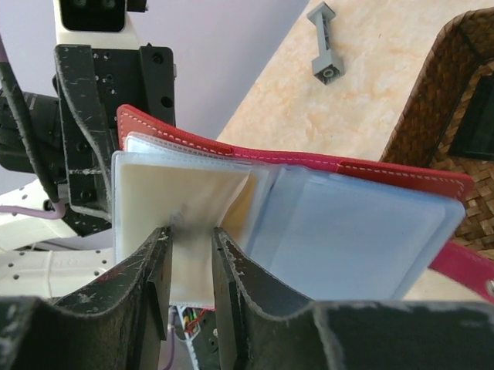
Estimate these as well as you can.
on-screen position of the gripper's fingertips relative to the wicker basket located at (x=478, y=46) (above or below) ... below
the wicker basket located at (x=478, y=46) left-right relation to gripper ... right
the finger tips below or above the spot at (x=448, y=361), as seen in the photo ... above
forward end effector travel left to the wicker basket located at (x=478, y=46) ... 0.22 m
